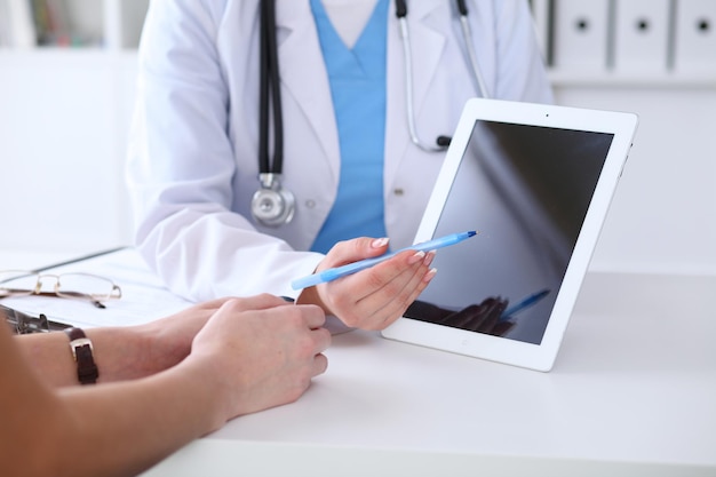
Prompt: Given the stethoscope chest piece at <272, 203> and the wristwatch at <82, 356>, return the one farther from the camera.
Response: The stethoscope chest piece, I'd say.

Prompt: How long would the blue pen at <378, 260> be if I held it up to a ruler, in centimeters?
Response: About 15.7 cm.

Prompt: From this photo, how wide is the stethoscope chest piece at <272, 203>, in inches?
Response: About 1.8 in, judging by the image.

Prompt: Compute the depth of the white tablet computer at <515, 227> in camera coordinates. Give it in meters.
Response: About 1.158 m from the camera.

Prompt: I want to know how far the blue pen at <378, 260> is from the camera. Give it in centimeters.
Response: Around 110.9 cm.

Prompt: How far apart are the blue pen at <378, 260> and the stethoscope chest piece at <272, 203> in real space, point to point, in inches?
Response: 13.6 in or so.

